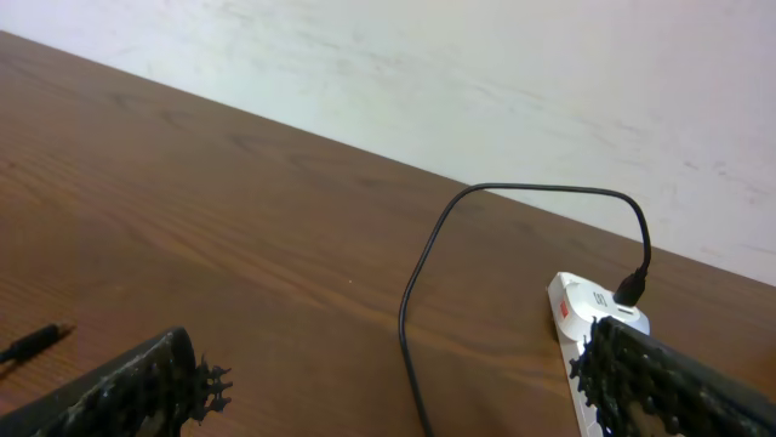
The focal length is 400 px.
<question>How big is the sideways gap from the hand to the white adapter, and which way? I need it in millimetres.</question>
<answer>166 right</answer>
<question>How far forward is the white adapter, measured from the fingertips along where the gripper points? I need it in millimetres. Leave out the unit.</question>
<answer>198</answer>
